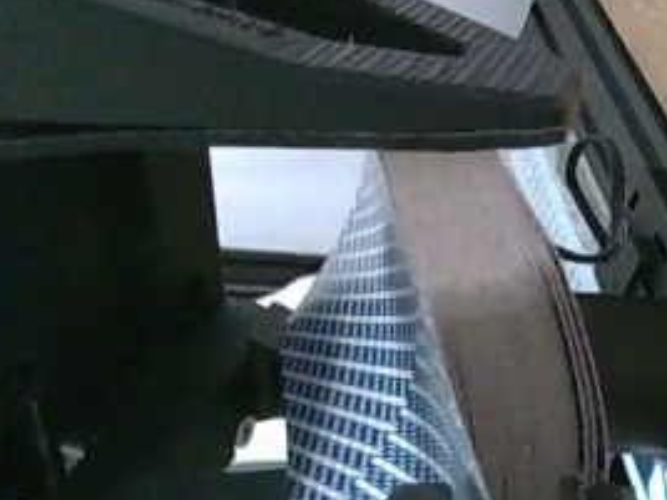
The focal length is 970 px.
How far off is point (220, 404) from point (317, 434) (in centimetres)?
4.0

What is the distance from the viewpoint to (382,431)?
11.2cm

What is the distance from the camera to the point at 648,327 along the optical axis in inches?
14.05

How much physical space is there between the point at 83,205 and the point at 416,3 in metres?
0.058

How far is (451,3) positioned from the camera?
603mm

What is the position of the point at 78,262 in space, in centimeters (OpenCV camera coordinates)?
(-3.7, 0.2, 15.3)

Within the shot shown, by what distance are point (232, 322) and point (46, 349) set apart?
4.3cm

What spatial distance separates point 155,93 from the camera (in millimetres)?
112

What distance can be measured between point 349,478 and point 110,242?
0.061 meters

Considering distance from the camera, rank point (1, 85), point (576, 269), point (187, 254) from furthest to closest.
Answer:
point (576, 269)
point (187, 254)
point (1, 85)

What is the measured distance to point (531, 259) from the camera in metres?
0.091

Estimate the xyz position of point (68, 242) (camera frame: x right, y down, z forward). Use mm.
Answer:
(-38, -1, 150)

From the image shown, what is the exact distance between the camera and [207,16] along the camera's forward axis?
0.114 metres

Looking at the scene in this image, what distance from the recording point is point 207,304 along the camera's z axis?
0.191 metres

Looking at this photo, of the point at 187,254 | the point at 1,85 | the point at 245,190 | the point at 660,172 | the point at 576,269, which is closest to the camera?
the point at 1,85

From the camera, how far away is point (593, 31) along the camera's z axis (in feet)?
1.688

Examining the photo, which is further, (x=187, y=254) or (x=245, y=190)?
(x=245, y=190)

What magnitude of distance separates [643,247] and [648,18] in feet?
0.389

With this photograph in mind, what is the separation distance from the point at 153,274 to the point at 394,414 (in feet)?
0.247

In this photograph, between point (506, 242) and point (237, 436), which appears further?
point (237, 436)

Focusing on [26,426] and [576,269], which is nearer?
[26,426]

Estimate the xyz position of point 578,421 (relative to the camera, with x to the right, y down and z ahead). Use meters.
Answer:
(0.024, 0.017, 0.092)

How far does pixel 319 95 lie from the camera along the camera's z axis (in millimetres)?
111
